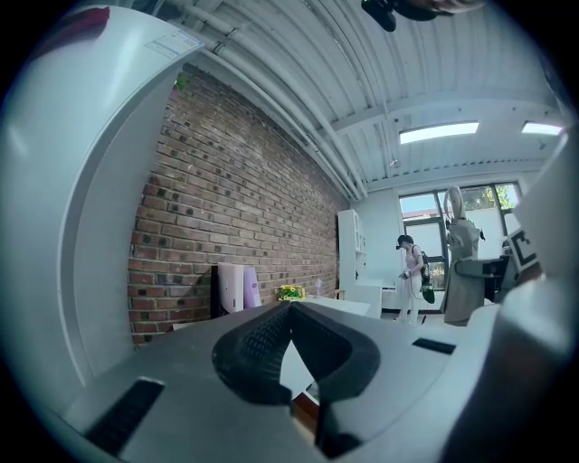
Input: Estimate the true distance between the surface at (352, 188) and the surface at (336, 232). I need it in metres. Tell me briefly.
Output: Looks like 1.10 m.
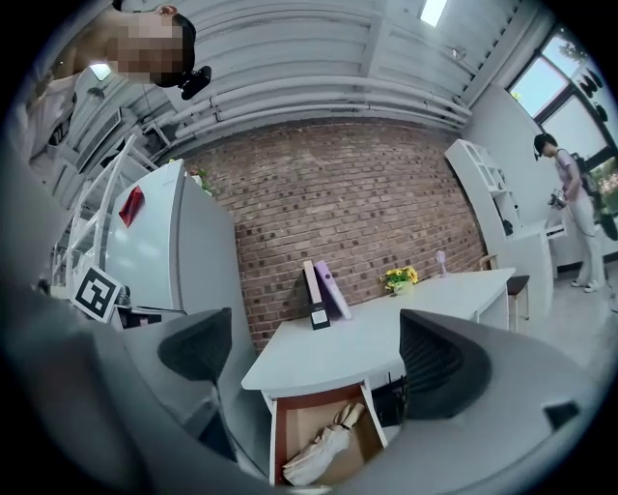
Input: Estimate the true distance between the surface at (279, 317) and the surface at (333, 244). I need it in metres. Tell me briefly.
Output: Looks like 0.63 m.
